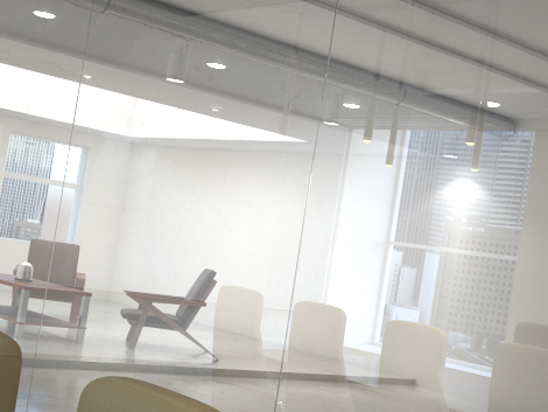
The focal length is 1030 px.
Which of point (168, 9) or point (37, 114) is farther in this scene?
point (37, 114)

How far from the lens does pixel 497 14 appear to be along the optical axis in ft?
11.8

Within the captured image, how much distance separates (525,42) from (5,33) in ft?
13.2

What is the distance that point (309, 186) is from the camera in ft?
13.8

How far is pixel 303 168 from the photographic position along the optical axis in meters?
4.25

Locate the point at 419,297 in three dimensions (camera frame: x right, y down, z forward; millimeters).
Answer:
(517, 324, 3686)

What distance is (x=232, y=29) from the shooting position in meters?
4.75

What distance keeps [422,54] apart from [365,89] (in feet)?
0.98

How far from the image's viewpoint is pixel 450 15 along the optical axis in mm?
3768

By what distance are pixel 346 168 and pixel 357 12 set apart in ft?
2.09

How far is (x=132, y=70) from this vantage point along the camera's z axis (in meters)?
5.35

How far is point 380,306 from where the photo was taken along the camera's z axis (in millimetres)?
3817

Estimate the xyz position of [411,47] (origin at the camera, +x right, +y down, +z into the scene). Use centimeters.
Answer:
(52, -60, 389)

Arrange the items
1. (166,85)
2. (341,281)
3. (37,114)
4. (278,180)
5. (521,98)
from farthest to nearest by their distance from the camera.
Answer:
(37,114), (166,85), (278,180), (341,281), (521,98)

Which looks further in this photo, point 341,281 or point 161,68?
point 161,68

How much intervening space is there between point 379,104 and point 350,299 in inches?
29.7

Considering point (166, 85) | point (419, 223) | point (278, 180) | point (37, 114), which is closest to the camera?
point (419, 223)

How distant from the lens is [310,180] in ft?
13.8

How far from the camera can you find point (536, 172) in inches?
133

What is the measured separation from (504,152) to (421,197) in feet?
1.24

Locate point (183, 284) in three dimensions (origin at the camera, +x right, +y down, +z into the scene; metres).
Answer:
(-0.42, 0.36, 4.75)

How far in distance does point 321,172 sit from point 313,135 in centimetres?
17

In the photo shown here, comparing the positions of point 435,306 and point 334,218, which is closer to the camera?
point 435,306
